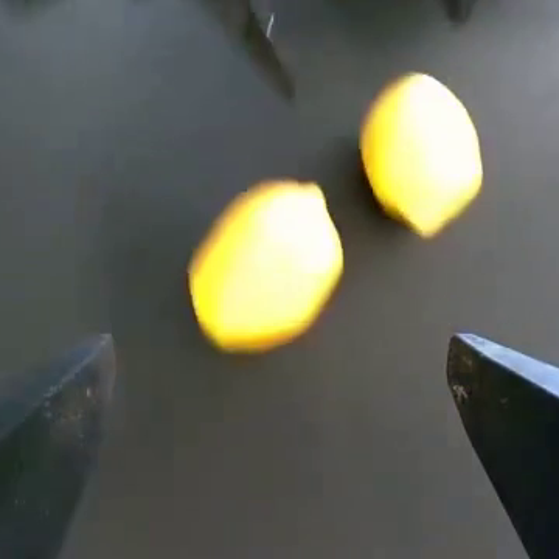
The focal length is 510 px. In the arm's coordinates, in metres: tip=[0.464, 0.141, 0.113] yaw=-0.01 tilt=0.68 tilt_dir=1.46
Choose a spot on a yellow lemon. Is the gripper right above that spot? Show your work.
Yellow lemon: at (267, 256)
Spot straight below the gripper: (247, 408)
Error right in the picture ≈ 0.003 m
Error up in the picture ≈ 0.053 m
Picture right, in the arm's axes = (cos(yaw), sin(yaw)) = (cos(-0.01), sin(-0.01)) = (1.000, -0.010)
Picture up, in the arm's axes = (-sin(yaw), cos(yaw)) = (0.010, 1.000)
Move = error right × picture right + error up × picture up = 0.003 × (1.000, -0.010) + 0.053 × (0.010, 1.000) = (0.004, 0.053) m
New position = tip + move = (0.464, 0.141) + (0.004, 0.053) = (0.468, 0.194) m
Length of the move = √(0.004² + 0.053²) = 0.053 m
Lined up (within 0.02 m)? 0.053 ≥ 0.02, so no
